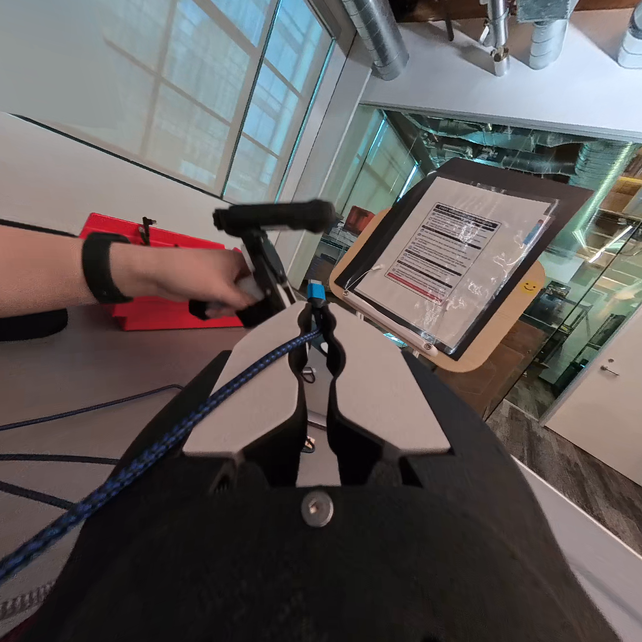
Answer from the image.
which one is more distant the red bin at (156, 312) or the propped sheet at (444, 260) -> the propped sheet
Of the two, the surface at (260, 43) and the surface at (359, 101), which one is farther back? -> the surface at (359, 101)
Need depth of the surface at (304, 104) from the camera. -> approx. 3.13 meters
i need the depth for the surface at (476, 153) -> approx. 3.78 meters
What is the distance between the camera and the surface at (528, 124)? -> approx. 2.28 meters
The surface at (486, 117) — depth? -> approx. 2.43 meters
